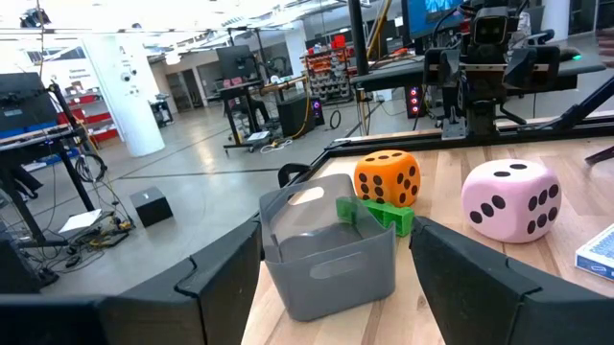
I need the distance from the fingertips to the orange dotted die at [387, 172]. Give it in cm.
37.7
what is distance of the pink die at [510, 187] to the camera
Give it in cm.
34.1
Operator question: is the pink die at [510, 187] on the right of the gripper?
Yes.
